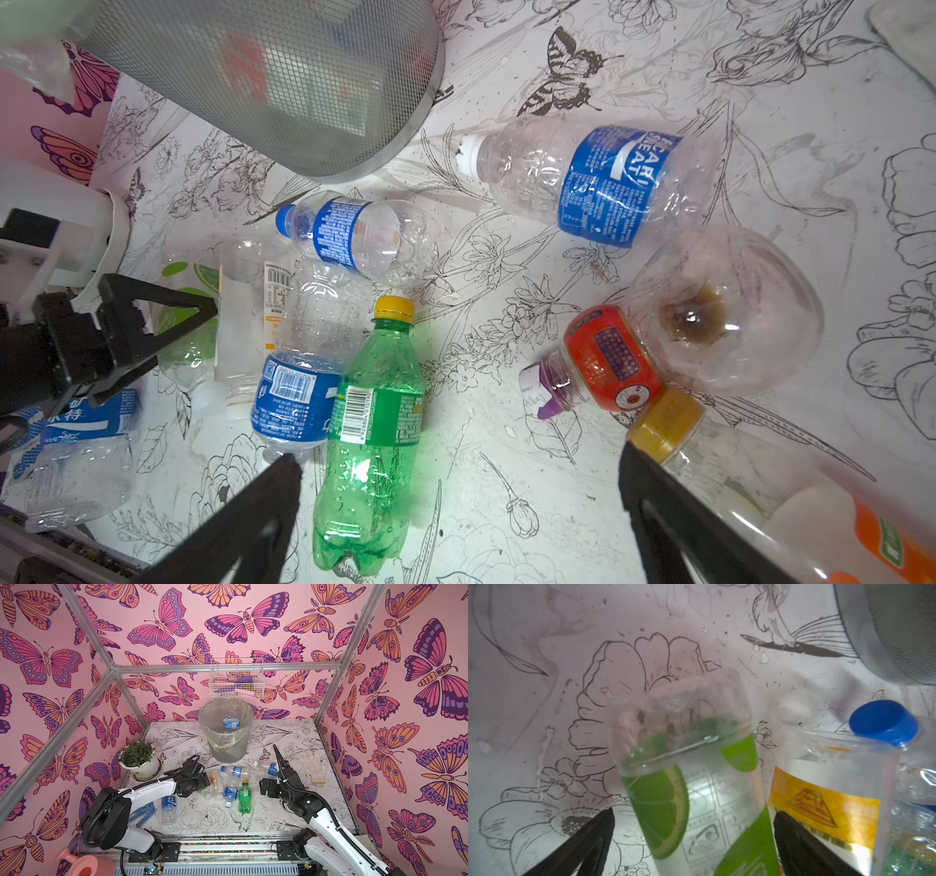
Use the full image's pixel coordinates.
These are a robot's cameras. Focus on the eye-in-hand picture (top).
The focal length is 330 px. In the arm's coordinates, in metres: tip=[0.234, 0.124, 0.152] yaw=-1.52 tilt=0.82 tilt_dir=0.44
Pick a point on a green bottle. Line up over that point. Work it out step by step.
Green bottle: at (374, 429)
Where the gripper would land: (543, 424)
Error right in the image ≈ -0.094 m
Error up in the image ≈ -0.001 m
Image right, in the arm's axes = (cos(yaw), sin(yaw)) = (cos(-1.52), sin(-1.52)) = (0.051, -0.999)
Image up, in the arm's axes = (-sin(yaw), cos(yaw)) = (0.999, 0.051)
Move = error right × image right + error up × image up = -0.094 × (0.051, -0.999) + (-0.001) × (0.999, 0.051) = (-0.006, 0.094) m
Target = tip + move = (0.234, 0.124) + (-0.006, 0.094) = (0.228, 0.218) m
Length of the move = √((-0.006)² + 0.094²) = 0.094 m
Lined up before the move (within 0.02 m)? 0.094 ≥ 0.02, so no
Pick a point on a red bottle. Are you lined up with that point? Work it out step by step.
Red bottle: at (603, 362)
Where the gripper would land: (543, 424)
Error right in the image ≈ 0.042 m
Error up in the image ≈ 0.035 m
Image right, in the arm's axes = (cos(yaw), sin(yaw)) = (cos(-1.52), sin(-1.52)) = (0.051, -0.999)
Image up, in the arm's axes = (-sin(yaw), cos(yaw)) = (0.999, 0.051)
Move = error right × image right + error up × image up = 0.042 × (0.051, -0.999) + 0.035 × (0.999, 0.051) = (0.037, -0.040) m
Target = tip + move = (0.234, 0.124) + (0.037, -0.040) = (0.271, 0.084) m
Length of the move = √(0.037² + (-0.040)²) = 0.054 m
Lined up (within 0.02 m)? 0.054 ≥ 0.02, so no
